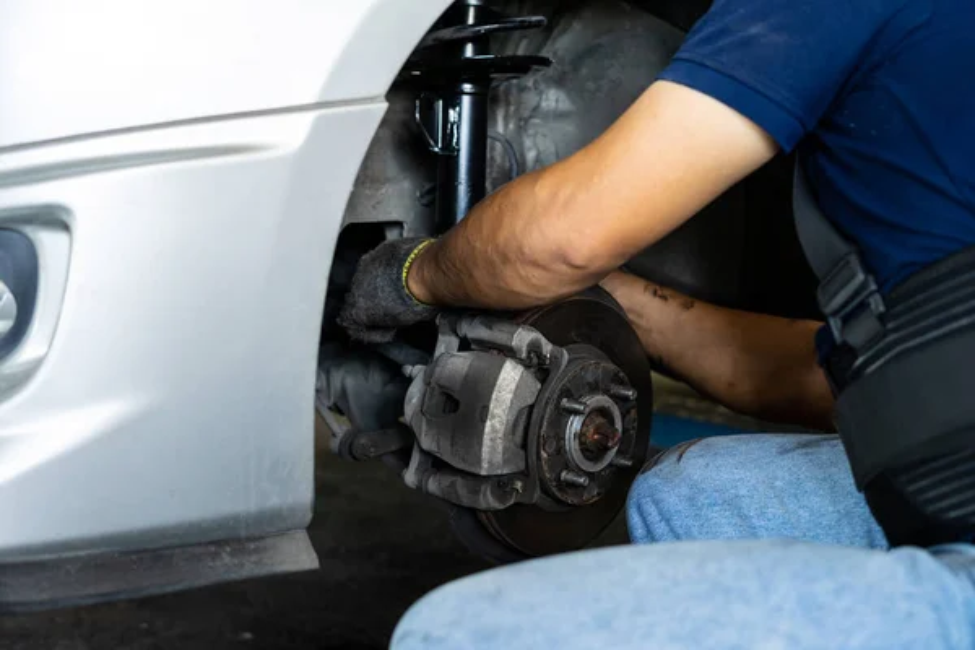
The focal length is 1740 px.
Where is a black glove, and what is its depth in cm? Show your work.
Location: (384, 293)
Edges: (364, 342), (405, 239)
Apparent size = √((405 − 364)² + (342 − 239)²) = 111 px
Actual size ≈ 10.9 cm
Depth = focal length × actual size / apparent size = 1740 × 10.9 / 111 = 170.9 cm
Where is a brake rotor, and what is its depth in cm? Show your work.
Location: (597, 423)
Edges: (554, 553), (610, 299)
Apparent size = √((610 − 554)² + (553 − 299)²) = 260 px
Actual size ≈ 26.3 cm
Depth = focal length × actual size / apparent size = 1740 × 26.3 / 260 = 176.0 cm
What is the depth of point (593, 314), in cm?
177.2
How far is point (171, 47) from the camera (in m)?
1.400
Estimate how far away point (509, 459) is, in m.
1.671
